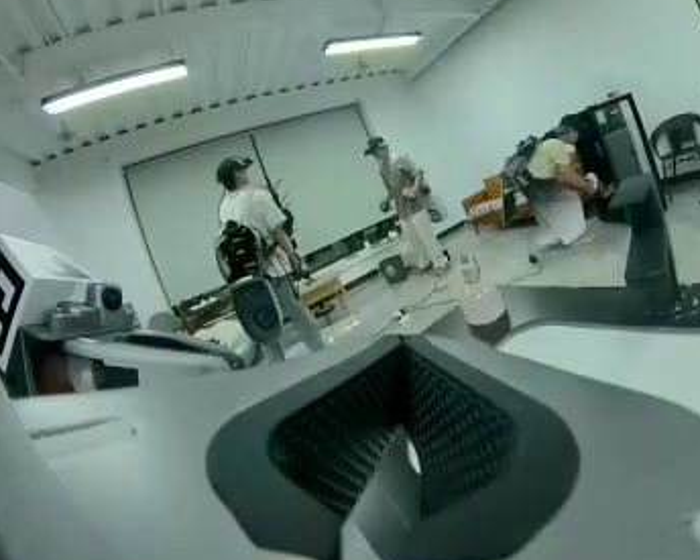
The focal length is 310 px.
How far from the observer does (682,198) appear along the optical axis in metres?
1.574

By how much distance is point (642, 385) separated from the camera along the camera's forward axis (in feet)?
0.796

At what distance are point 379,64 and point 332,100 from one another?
0.900 metres

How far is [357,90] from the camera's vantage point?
4094mm

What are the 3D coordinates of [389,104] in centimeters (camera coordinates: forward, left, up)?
(428.0, -55.6, 272.3)

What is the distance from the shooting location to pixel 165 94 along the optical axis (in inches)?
106.67

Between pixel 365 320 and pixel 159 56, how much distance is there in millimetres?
2988

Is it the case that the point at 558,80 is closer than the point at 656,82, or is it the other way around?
the point at 656,82

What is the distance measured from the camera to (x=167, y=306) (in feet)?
12.541

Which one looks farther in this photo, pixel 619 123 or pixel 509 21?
pixel 509 21

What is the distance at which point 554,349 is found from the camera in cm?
36.9

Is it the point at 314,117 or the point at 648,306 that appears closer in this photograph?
the point at 648,306

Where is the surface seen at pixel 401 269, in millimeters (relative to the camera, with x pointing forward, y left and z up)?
(3762, -623, 112)

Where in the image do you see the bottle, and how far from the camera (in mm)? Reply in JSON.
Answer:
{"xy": [481, 296], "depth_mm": 508}

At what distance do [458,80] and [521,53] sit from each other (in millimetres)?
1086

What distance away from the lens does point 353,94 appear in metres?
4.089

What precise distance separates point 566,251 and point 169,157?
4508 millimetres

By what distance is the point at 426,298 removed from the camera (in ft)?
9.074
